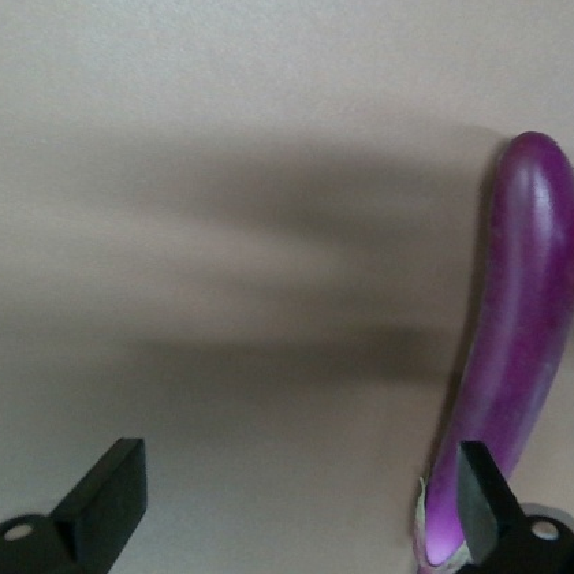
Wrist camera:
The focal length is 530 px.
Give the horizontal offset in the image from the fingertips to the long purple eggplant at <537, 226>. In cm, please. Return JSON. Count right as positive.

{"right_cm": 9.1}

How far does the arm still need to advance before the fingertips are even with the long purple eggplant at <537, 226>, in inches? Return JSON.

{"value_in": 2.1}

